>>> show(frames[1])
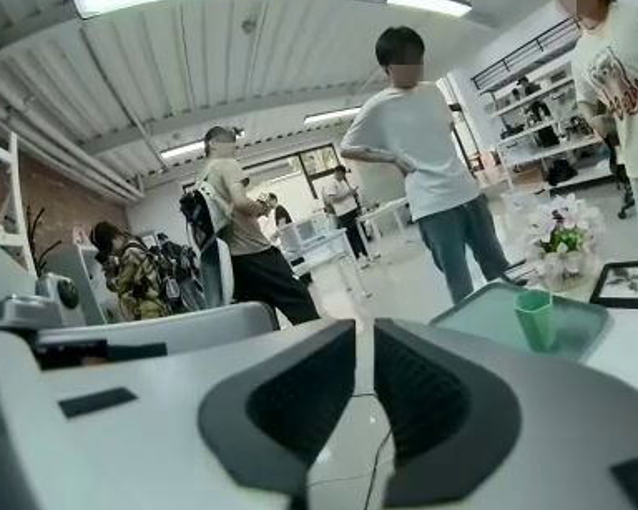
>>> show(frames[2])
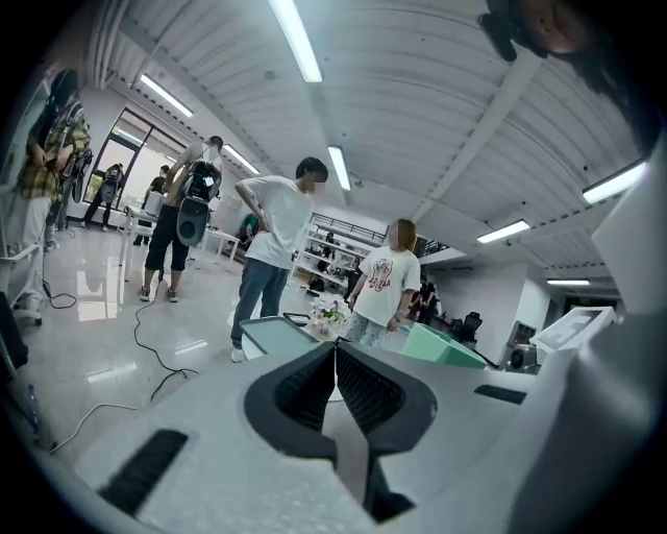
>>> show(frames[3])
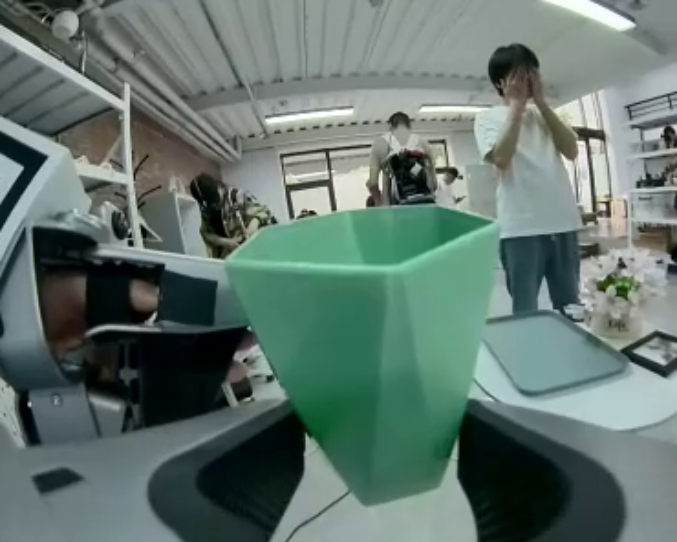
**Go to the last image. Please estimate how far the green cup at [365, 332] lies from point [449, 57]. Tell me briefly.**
Straight-line distance, the green cup at [365, 332] to point [449, 57]: 3.89 m.

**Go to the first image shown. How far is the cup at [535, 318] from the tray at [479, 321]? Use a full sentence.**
The real-world distance between the cup at [535, 318] and the tray at [479, 321] is approximately 0.20 m.

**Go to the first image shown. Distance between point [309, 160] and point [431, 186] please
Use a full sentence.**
Going straight from point [309, 160] to point [431, 186] covers 3.83 m.

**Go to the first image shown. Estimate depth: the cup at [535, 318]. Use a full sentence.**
The camera depth at the cup at [535, 318] is 0.32 m.

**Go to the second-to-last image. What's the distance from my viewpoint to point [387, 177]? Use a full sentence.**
The distance from the camera to point [387, 177] is 2.70 m.

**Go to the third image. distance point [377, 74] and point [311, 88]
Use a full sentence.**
Between point [377, 74] and point [311, 88], the distance is 0.86 m.

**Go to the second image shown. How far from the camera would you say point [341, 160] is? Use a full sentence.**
The range from the camera to point [341, 160] is 2.14 m.

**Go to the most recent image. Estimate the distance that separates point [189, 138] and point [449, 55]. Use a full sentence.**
The straight-line distance between point [189, 138] and point [449, 55] is 3.47 m.

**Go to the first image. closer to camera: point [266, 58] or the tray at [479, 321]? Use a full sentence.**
Of point [266, 58] and the tray at [479, 321], the camera is closer to the tray at [479, 321].

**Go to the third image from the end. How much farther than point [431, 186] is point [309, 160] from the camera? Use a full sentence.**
From the camera, point [309, 160] is more distant than point [431, 186] by 3.48 m.

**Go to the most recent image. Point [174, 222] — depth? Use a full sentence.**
Point [174, 222] sits 2.12 m from the camera.

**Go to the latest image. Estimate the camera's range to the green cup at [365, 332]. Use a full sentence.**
From the lens, the green cup at [365, 332] is about 0.06 m away.

